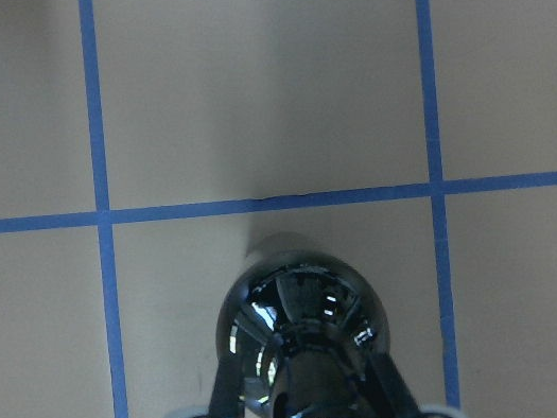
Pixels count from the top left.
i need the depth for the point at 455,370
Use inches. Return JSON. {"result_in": 14.2}
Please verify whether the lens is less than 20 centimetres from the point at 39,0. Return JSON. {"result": false}
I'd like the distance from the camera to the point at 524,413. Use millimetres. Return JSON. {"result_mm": 362}
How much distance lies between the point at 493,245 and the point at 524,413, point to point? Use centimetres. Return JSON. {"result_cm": 12.5}
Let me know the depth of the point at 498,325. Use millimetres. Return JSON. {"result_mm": 360}
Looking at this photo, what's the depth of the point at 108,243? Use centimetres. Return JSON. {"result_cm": 35.2}
